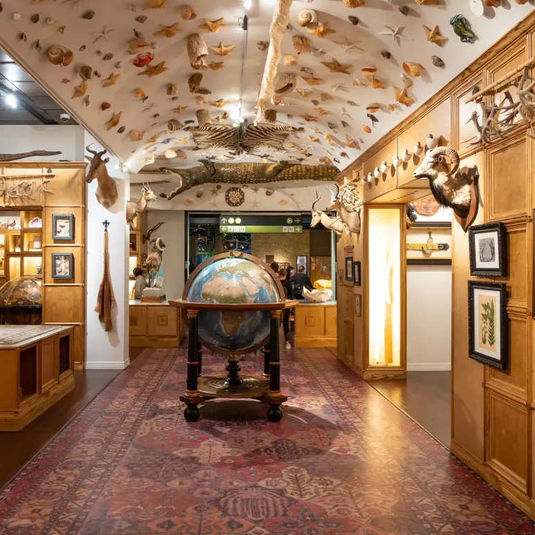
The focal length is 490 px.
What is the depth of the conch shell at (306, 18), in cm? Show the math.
Edges: (296, 18), (317, 18)
Actual size ≈ 22.3 cm
Apparent size = 317 − 296 = 21 px
Distance = focal length × actual size / apparent size = 490 × 22.3 / 21 = 520.3 cm
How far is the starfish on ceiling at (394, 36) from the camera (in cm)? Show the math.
Edges: (380, 33), (400, 39)
Actual size ≈ 21.8 cm
Apparent size = √((400 − 380)² + (39 − 33)²) = 21 px
Distance = focal length × actual size / apparent size = 490 × 21.8 / 21 = 508.7 cm
